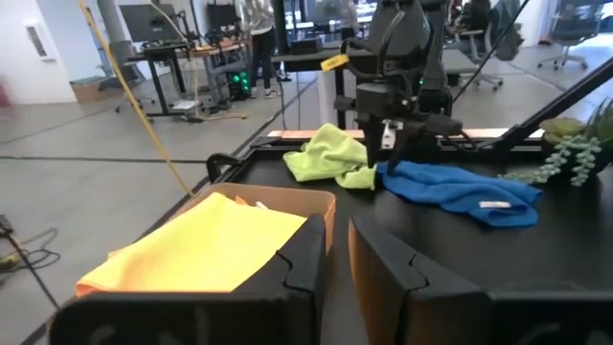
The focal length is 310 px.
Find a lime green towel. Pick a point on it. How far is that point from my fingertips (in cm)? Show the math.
Where the fingertips would meet: pixel (337, 230), depth ≈ 11.0 cm
Lime green towel: pixel (330, 157), depth ≈ 57.3 cm
Forward = object depth - fingertip depth = 57.3 - 11.0 = 46.3 cm
Right of the fingertips ≈ 3.1 cm
Down from the fingertips ≈ -5.3 cm
Straight-line distance = √(forward² + right² + down²) = √(46.3² + 3.1² + (-5.3)²) = 46.7 cm
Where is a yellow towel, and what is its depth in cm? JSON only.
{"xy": [212, 247], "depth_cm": 34.8}
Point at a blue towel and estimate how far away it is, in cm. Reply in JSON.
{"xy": [494, 199], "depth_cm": 43.4}
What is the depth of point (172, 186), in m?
2.649
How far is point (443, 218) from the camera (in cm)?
44.3
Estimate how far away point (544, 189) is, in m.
0.483
